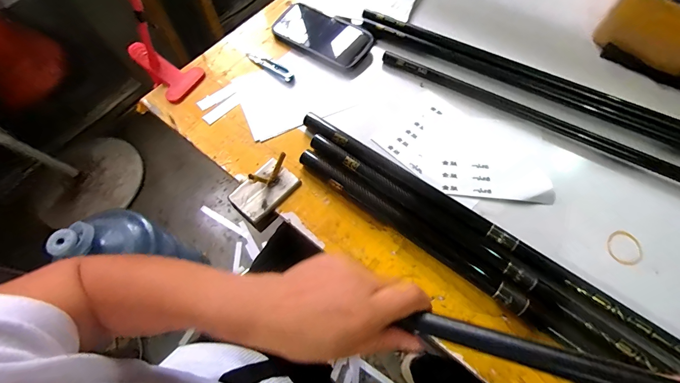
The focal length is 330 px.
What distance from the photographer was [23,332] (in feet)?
0.739

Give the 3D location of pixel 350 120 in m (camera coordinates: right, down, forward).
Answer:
(0.016, -0.105, 0.483)

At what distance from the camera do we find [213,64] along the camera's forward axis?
0.531 meters

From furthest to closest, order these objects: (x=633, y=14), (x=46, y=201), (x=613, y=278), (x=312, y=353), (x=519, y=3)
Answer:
(x=46, y=201)
(x=519, y=3)
(x=633, y=14)
(x=613, y=278)
(x=312, y=353)

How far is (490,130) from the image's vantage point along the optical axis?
464 mm

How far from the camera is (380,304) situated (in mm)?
220

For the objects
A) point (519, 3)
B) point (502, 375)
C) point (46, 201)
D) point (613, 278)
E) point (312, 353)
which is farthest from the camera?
point (46, 201)

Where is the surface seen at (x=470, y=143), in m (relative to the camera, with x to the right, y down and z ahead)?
(0.181, -0.066, 0.453)

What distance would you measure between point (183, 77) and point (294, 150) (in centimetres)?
22.7

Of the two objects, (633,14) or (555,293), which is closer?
(555,293)

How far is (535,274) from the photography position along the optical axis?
13.74 inches

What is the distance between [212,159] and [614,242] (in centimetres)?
51.9

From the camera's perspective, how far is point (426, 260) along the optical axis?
38.5 centimetres

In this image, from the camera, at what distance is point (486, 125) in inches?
18.41

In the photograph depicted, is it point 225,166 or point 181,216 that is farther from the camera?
point 181,216

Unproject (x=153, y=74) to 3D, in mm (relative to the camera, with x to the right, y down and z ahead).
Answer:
(-290, -182, 509)

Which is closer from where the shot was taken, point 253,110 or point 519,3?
point 253,110

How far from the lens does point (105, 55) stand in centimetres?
123.4

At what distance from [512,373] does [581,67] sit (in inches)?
18.04

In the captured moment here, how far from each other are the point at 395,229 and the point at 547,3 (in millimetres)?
498

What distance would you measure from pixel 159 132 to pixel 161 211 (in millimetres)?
310

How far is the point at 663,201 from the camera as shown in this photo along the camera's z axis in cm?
41.0

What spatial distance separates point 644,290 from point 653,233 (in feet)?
0.261
